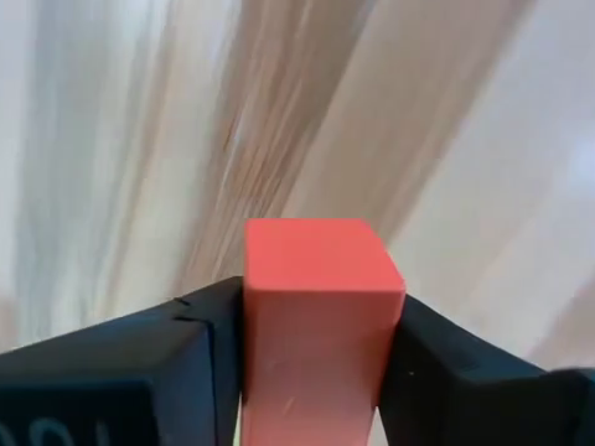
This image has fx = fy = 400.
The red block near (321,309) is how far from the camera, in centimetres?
about 7.8 cm
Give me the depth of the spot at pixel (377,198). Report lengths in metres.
about 0.146 m
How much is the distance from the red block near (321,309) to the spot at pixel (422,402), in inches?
about 0.9 in
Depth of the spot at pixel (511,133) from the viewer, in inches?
about 5.5 in
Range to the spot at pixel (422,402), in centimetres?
about 7.1 cm
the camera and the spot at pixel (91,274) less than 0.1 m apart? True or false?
false
